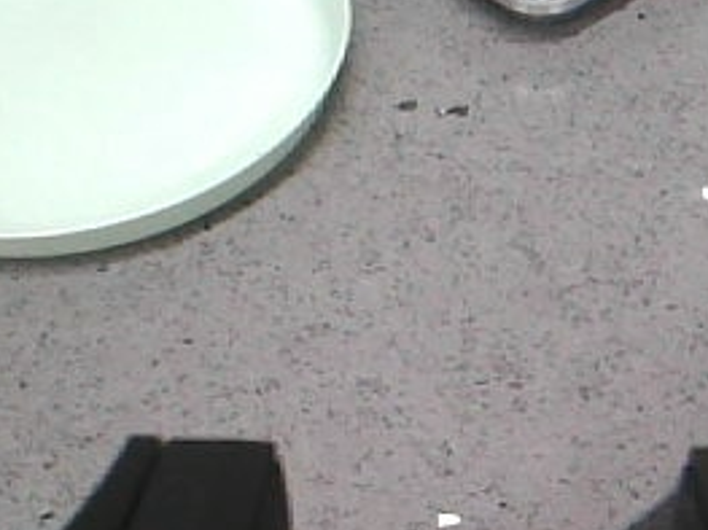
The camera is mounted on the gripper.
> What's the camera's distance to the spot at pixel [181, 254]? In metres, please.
About 0.404 m.
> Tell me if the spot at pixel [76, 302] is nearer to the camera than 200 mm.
No
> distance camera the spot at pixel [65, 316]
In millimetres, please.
Roughly 393 mm from the viewpoint.
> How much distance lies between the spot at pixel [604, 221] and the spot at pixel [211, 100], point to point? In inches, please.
Estimated: 5.4 in.
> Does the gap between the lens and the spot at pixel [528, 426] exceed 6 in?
Yes
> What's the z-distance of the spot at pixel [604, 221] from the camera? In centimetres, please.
Somewhere near 39.7 cm.
